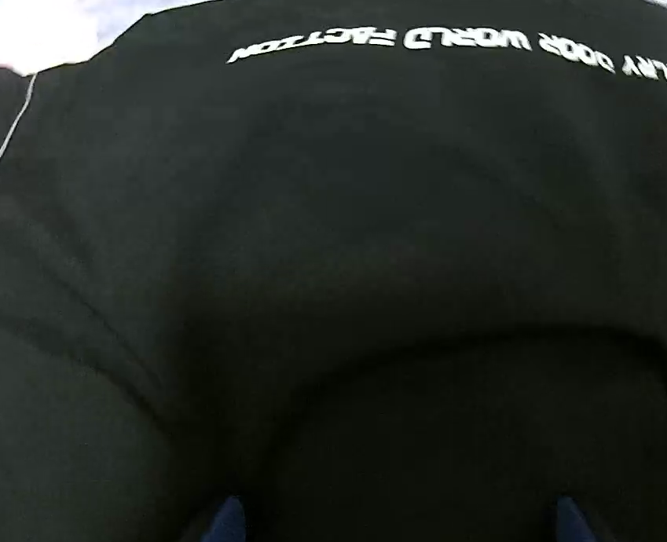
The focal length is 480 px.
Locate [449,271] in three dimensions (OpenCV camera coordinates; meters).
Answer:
(0.029, 0.000, 0.119)

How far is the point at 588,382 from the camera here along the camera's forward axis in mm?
114

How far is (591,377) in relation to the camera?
0.114 metres

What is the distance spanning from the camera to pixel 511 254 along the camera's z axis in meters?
0.121

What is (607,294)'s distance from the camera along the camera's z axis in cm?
11.9

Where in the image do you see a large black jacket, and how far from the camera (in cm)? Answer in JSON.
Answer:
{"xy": [337, 239], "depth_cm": 12.4}

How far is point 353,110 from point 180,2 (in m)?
0.272

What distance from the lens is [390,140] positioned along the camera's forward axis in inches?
5.32

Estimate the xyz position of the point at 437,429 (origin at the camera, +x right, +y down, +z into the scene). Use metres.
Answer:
(0.025, 0.038, 0.111)

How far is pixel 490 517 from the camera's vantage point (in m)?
0.100

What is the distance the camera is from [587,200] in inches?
5.08

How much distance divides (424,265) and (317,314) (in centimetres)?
2.9

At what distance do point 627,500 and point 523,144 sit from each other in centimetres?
10.7

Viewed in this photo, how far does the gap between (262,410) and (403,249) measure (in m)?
0.053

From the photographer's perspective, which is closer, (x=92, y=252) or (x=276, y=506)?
(x=276, y=506)

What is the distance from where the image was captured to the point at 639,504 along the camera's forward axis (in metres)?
0.101
